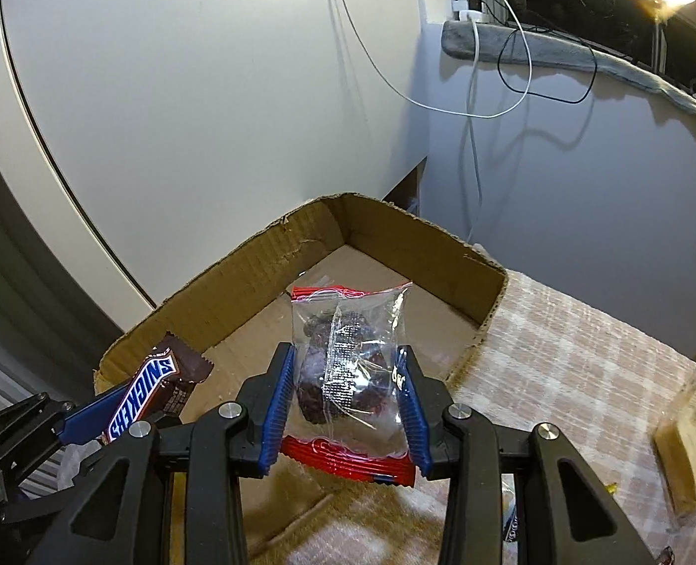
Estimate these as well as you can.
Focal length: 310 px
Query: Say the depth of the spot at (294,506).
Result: Looks like 0.151m.
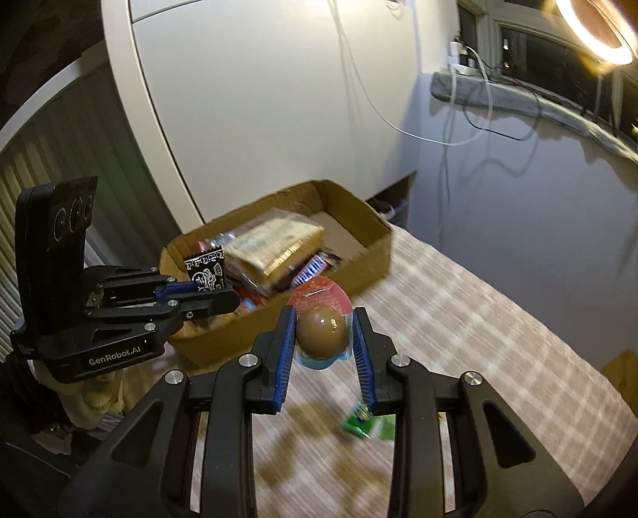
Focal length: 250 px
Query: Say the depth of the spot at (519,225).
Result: Looks like 0.498m.
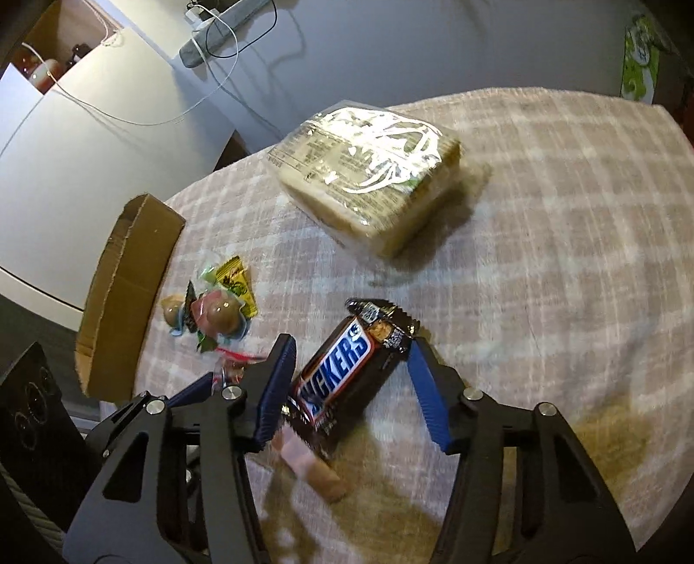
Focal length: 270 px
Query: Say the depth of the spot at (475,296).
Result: Looks like 0.120m.
